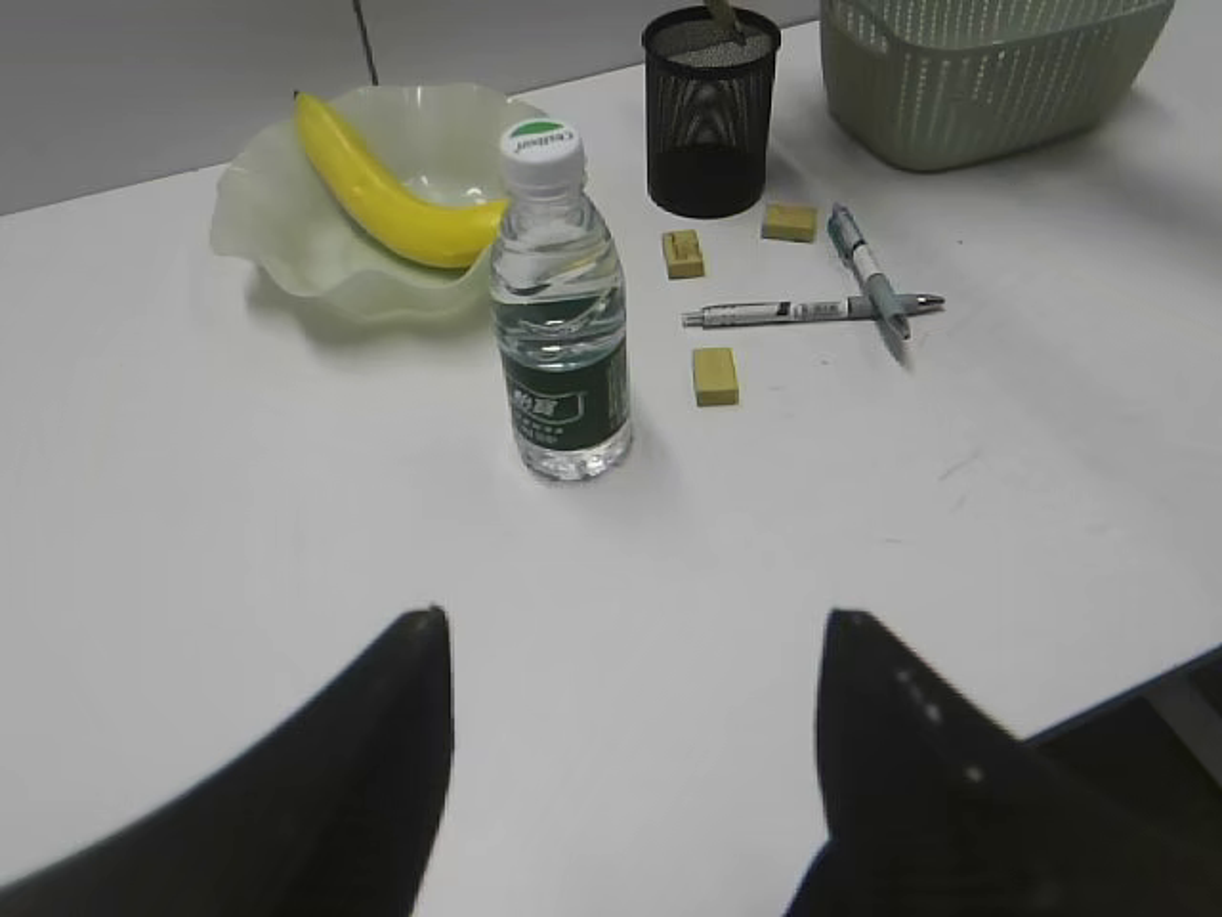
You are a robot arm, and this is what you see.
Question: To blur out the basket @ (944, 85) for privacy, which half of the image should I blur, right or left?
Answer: Right

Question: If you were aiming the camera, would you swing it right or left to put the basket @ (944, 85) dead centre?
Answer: Right

